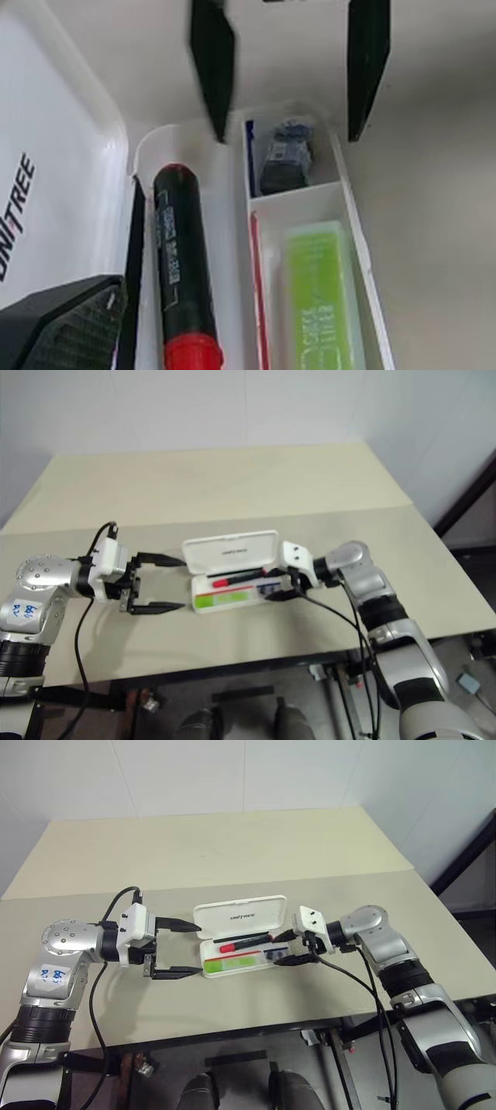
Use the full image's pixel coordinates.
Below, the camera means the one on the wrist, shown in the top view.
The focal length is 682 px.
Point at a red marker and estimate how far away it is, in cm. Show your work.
Pixel: (187, 304)
Endpoints: (160, 307), (212, 303)
Size in the image = sqrt((212 - 160)**2 + (307 - 303)**2) = 52 px
Real size ~ 1.7 cm
Distance from the camera = focal length * real size / size in the image = 682 * 1.7 / 52 = 22.3 cm
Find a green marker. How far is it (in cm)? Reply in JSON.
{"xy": [329, 358], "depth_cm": 20.7}
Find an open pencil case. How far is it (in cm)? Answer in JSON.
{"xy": [20, 207], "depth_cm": 20.6}
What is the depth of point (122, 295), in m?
0.107
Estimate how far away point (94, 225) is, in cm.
24.8
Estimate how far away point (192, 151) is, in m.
0.296
